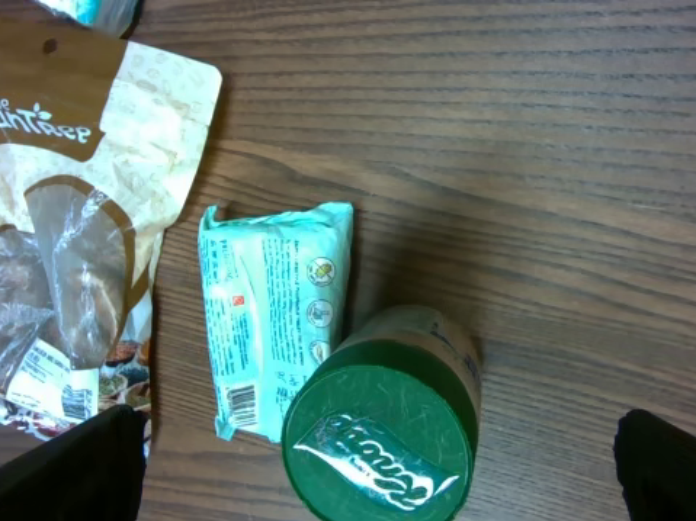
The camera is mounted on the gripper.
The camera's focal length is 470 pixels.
Operator: Suppose the green-lidded jar is to be moved into the pale green packet at x=272, y=321's column of the photo. Is the needed shift toward the left? Format: JSON
Robot: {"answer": "yes"}
Operator: If this image had been mistakenly mirrored left-to-right, on which side of the green-lidded jar would the pale green packet at x=272, y=321 appear, right or left? Format: JSON
Robot: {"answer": "right"}
Operator: If this photo were turned upside down, which would then appear lower in it: the green-lidded jar or the pale green packet at x=272, y=321? Format: JSON
Robot: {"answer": "the pale green packet"}
